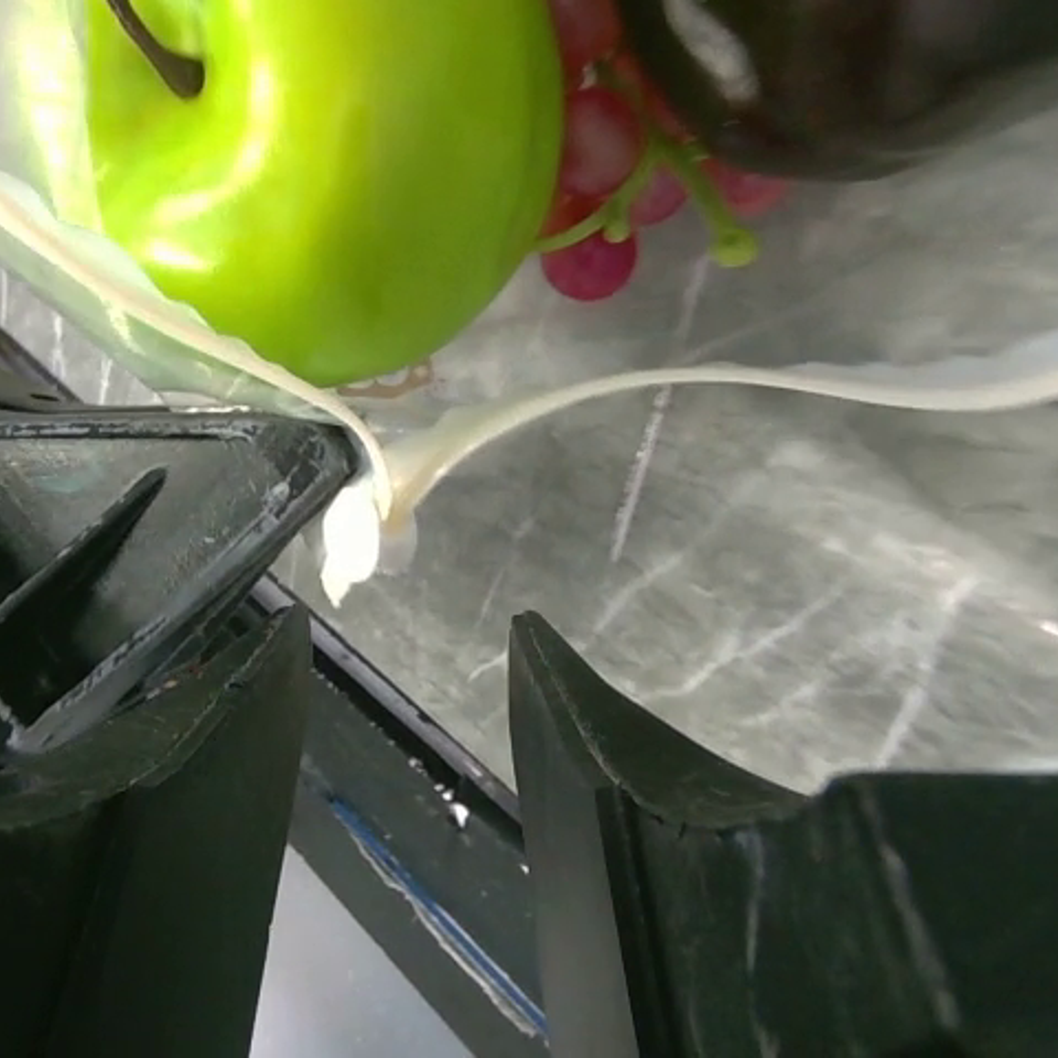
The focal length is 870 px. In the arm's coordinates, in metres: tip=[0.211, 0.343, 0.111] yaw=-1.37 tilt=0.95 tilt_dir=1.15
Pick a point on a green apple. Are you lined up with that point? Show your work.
Green apple: at (327, 170)
Where the gripper would land if it went straight down: (720, 501)
Gap right in the picture ≈ 0.006 m, after correcting for the viewing angle (in raw pixels, the point is left of the landing spot)
Gap up in the picture ≈ 0.073 m
Picture right, in the arm's axes = (cos(yaw), sin(yaw)) = (cos(-1.37), sin(-1.37)) = (0.199, -0.980)
Picture up, in the arm's axes = (-sin(yaw), cos(yaw)) = (0.980, 0.199)
Move = gap right · picture right + gap up · picture up = 0.006 · (0.199, -0.980) + 0.073 · (0.980, 0.199) = (0.073, 0.009) m
Goal = tip + move = (0.211, 0.343) + (0.073, 0.009) = (0.284, 0.352) m
Length of the move = √(0.073² + 0.009²) = 0.074 m
Lined up (within 0.02 m)? 0.074 ≥ 0.02, so no
